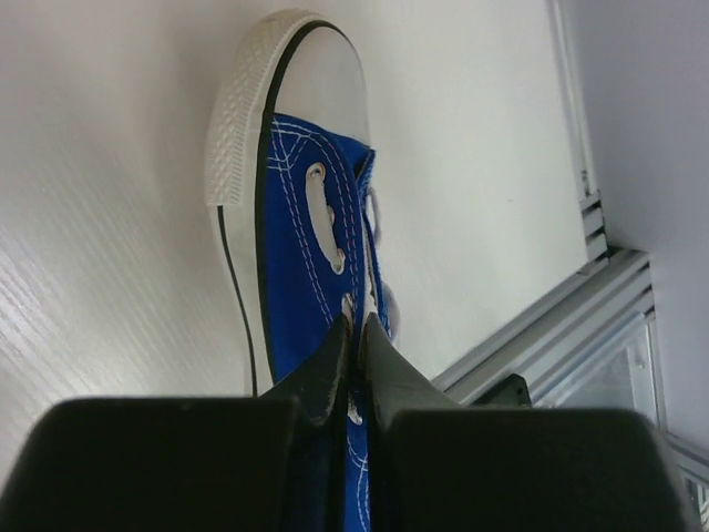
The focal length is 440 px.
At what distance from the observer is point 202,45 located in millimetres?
226

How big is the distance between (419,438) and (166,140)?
23.7 cm

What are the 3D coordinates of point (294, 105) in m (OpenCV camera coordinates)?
(-0.026, -0.062, 0.164)

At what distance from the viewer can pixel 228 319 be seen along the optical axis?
0.870 ft

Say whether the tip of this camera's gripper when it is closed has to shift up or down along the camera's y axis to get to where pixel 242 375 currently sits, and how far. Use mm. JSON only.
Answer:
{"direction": "down", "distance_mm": 50}

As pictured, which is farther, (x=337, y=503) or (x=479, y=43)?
(x=479, y=43)

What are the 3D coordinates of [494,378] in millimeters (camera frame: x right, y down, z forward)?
(119, 99, 386)

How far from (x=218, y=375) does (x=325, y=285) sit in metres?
0.15

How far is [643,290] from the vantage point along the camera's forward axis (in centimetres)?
48.1

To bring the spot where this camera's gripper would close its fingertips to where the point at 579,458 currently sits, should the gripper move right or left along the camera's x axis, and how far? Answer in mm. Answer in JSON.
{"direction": "right", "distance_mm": 18}

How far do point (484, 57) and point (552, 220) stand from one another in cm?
15.5

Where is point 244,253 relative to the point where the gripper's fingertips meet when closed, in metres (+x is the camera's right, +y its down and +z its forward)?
(-0.042, -0.024, 0.012)

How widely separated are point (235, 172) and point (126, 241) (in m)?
0.10

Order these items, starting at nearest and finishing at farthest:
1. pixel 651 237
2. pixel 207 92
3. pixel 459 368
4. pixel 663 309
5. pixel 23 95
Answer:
pixel 23 95 → pixel 207 92 → pixel 459 368 → pixel 651 237 → pixel 663 309

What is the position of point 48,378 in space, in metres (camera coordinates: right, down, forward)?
(-0.165, 0.058, 0.226)

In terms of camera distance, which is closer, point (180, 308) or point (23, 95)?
point (23, 95)

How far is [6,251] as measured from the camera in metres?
0.20

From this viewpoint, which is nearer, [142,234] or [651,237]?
[142,234]

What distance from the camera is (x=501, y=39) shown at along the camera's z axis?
1.036ft

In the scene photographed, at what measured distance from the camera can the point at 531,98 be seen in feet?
1.12

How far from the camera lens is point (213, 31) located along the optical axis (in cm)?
22.6

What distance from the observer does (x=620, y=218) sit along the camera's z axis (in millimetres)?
465

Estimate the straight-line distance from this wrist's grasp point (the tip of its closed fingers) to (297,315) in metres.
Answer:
0.02

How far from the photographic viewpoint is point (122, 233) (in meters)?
0.23

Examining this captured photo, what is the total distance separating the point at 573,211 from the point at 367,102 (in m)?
0.23

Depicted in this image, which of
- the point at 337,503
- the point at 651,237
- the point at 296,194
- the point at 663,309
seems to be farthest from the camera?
the point at 663,309

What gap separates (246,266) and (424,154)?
18.7 cm
